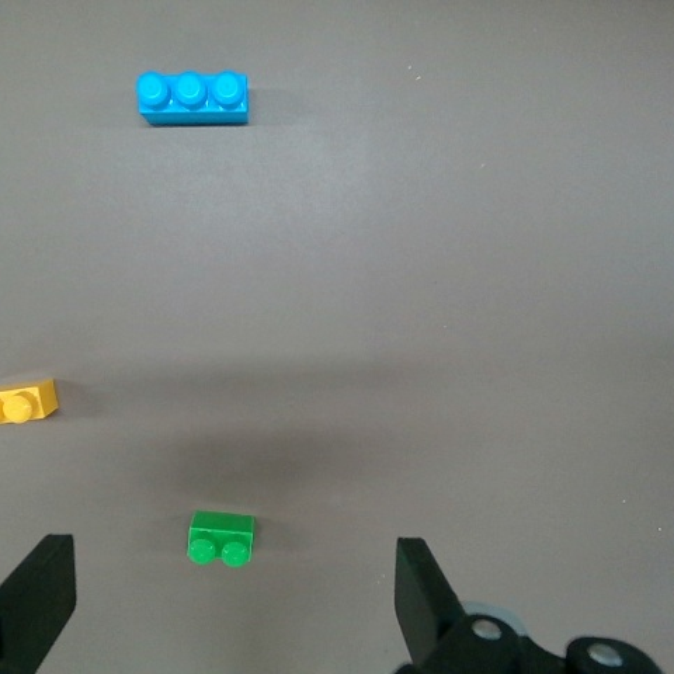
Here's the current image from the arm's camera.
If a wiper moved leftward across the whole photo, which would it pass later, the green brick @ (219,534) or the yellow block @ (17,403)? Format: JSON
=> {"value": "the yellow block"}
Asked which side of the yellow block @ (17,403) the green brick @ (219,534) is on, which answer would be a lie, left or right? Format: JSON
=> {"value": "left"}
Before grasping, the arm should get the blue brick @ (188,97) into the image centre. Should the camera yaw right or left? Format: JSON
=> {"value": "left"}
If fog creeps into the image from the bottom edge, which of the yellow block @ (17,403) or the blue brick @ (188,97) is swallowed first? Format: JSON
=> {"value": "the yellow block"}
In a top-to-bottom list of what's in the photo, would the blue brick @ (188,97) be placed after the yellow block @ (17,403)? Format: JSON
=> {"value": "no"}
